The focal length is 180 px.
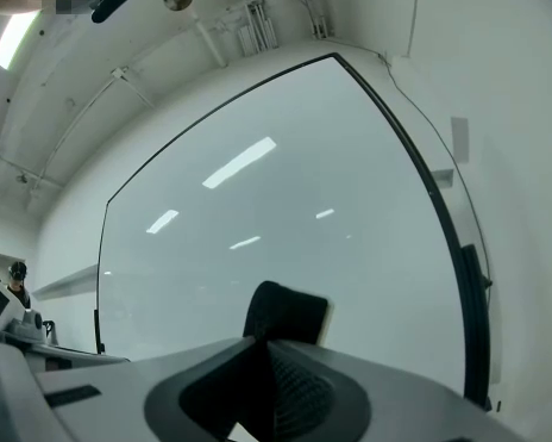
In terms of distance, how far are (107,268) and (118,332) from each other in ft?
0.937

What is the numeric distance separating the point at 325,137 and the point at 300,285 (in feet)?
0.893

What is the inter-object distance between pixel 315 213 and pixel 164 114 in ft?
5.566

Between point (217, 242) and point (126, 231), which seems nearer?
point (217, 242)

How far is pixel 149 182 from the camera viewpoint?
1.849 feet

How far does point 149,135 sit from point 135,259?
130.4cm

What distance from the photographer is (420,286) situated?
0.198 metres

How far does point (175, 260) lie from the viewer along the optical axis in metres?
0.384

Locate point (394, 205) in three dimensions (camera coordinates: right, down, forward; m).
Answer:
(0.176, -0.027, 0.246)

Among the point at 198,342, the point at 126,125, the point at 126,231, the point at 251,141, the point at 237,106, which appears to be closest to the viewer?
the point at 198,342

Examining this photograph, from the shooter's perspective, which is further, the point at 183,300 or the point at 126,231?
the point at 126,231

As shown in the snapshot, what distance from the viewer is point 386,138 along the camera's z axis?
0.284 meters

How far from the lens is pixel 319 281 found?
0.253 meters

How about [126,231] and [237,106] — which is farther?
[126,231]

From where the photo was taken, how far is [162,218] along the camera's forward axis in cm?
45.8

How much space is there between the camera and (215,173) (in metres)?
0.417

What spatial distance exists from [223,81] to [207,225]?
1.451 meters

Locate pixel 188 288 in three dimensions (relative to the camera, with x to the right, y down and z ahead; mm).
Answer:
(-189, 143, 342)

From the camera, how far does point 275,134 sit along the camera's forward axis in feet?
1.255

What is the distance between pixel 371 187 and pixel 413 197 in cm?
6.5

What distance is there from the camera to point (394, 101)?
11.89 inches

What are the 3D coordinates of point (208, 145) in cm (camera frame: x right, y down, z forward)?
(-18.2, -21.2, 46.9)

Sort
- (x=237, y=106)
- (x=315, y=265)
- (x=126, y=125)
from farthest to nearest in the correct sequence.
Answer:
1. (x=126, y=125)
2. (x=237, y=106)
3. (x=315, y=265)
